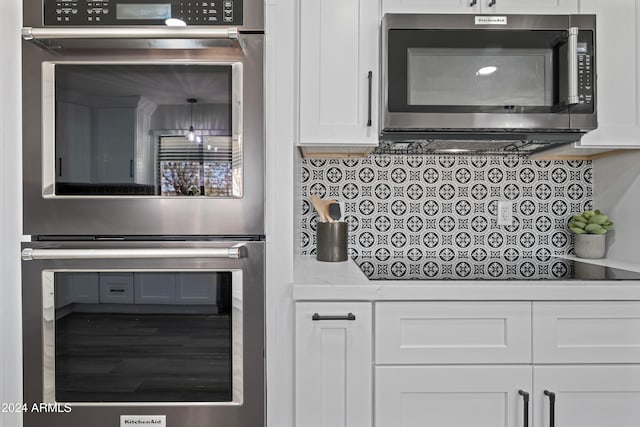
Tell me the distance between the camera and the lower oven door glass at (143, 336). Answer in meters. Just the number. 1.68
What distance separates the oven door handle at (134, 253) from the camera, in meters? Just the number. 1.65
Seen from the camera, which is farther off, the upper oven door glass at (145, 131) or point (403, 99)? point (403, 99)
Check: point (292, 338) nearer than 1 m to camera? no
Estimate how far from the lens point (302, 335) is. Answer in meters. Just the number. 1.72
